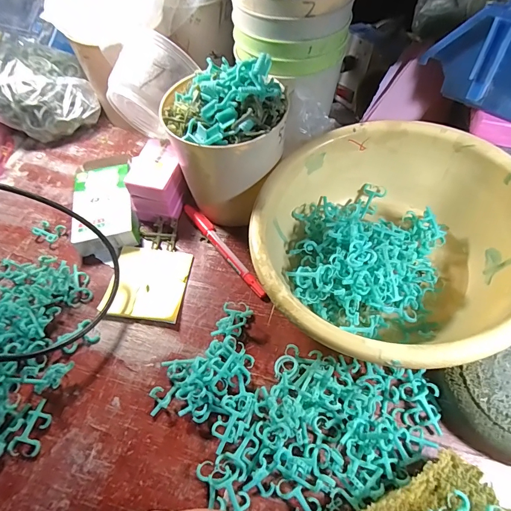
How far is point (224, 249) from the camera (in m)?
0.370
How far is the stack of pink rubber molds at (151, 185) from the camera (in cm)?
39.3
